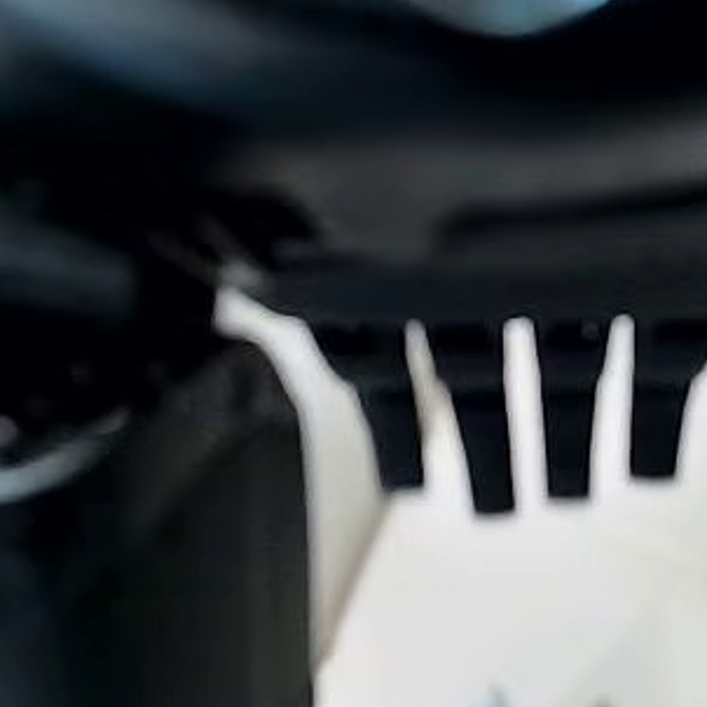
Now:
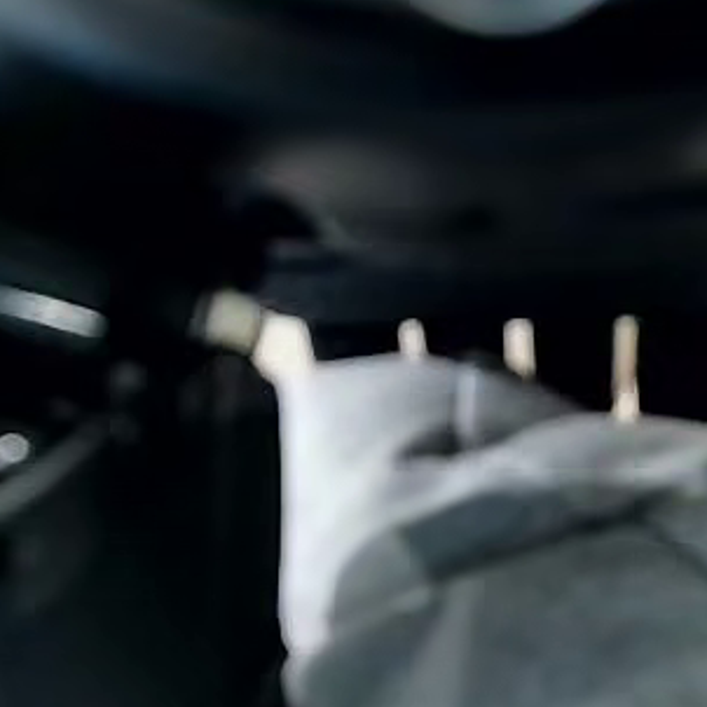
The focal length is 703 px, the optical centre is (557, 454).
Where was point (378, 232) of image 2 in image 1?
on the gripper
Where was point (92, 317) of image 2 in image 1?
moved
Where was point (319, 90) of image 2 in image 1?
on the gripper
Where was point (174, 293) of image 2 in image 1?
on the gripper
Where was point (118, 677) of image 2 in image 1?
on the gripper
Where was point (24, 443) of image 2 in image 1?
moved
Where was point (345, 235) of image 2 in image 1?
on the gripper
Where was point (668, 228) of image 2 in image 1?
on the gripper
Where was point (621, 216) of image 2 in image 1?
on the gripper
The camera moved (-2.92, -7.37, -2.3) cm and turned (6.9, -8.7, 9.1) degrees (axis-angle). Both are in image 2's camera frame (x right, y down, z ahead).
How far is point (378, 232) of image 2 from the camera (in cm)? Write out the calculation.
Match in image 1: it moves with the camera, so can't triangulate
Depth: about 6.3 cm
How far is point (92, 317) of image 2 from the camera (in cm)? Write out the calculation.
Match in image 1: it moved, so can't triangulate
Depth: about 5.5 cm
